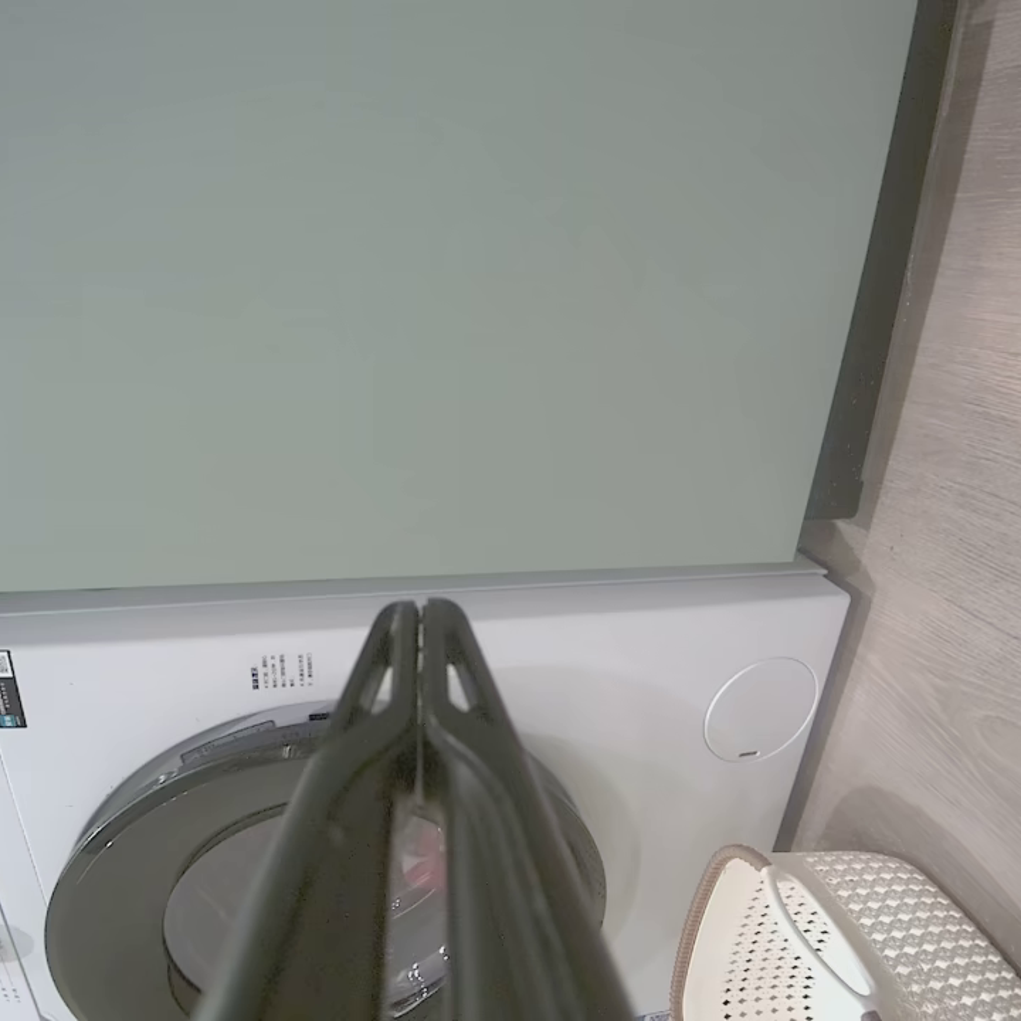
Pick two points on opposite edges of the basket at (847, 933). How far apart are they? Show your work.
True span ≈ 24.4 cm
Edge pixels: (684, 933), (982, 933)
Span in the image = 982 - 684 = 298 px
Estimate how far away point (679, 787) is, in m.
0.665
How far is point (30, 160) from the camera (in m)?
0.407
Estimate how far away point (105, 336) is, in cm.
45.0
